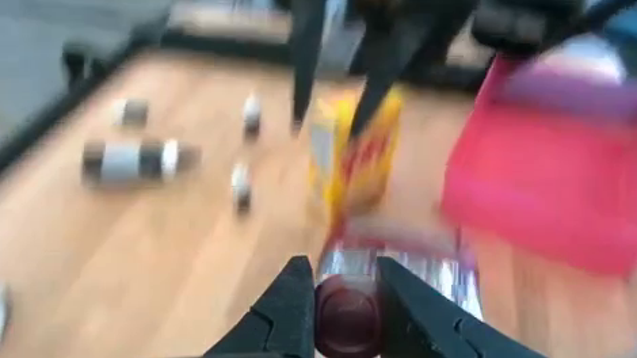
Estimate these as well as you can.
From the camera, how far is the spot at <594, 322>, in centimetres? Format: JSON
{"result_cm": 35.9}
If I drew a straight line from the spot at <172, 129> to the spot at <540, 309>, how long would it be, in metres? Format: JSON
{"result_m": 0.434}
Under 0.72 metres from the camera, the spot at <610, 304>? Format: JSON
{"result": true}
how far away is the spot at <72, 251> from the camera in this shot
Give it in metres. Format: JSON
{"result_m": 0.392}
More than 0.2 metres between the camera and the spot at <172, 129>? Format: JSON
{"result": true}
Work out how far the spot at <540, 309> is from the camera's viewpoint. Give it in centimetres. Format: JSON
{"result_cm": 36.5}
